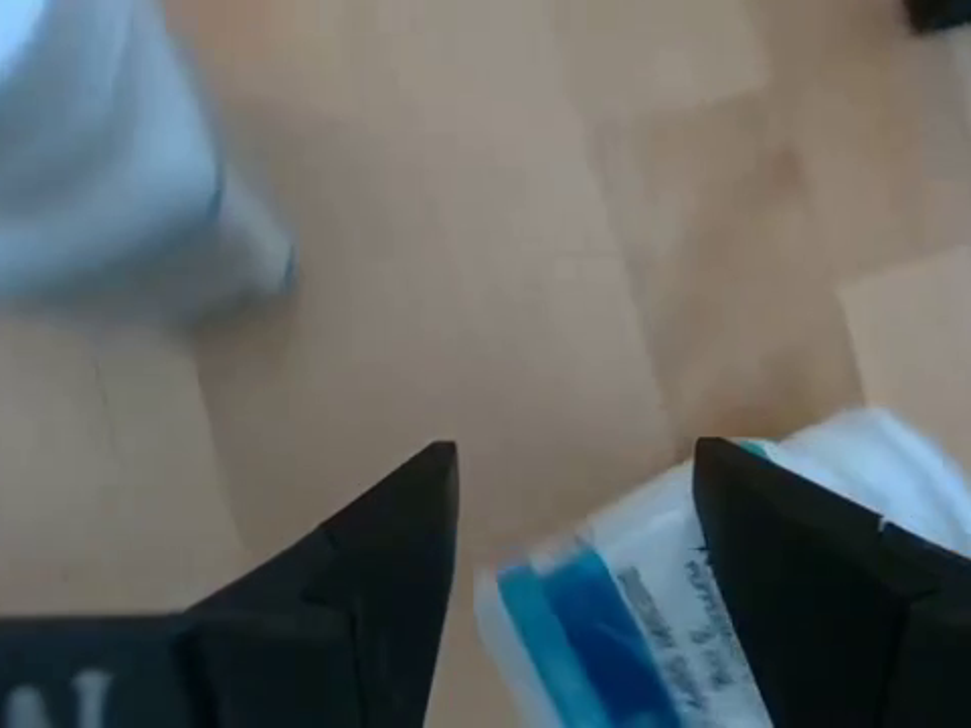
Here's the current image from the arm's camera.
I need to point straight at the toppled white bottle at [636, 650]. How much left/right, how much up/down? (Unit: centimetres) Answer in a sentence.
The move is 0.8cm right and 2.6cm down.

